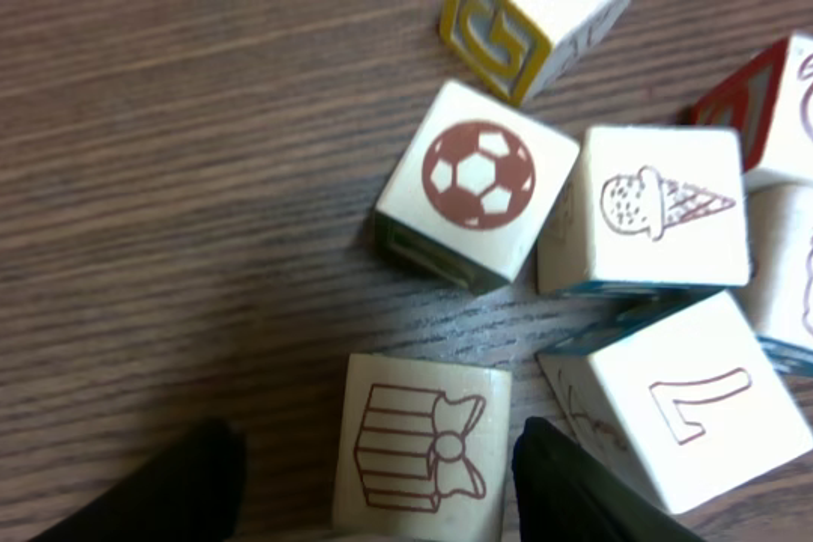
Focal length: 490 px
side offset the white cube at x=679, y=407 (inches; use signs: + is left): -2
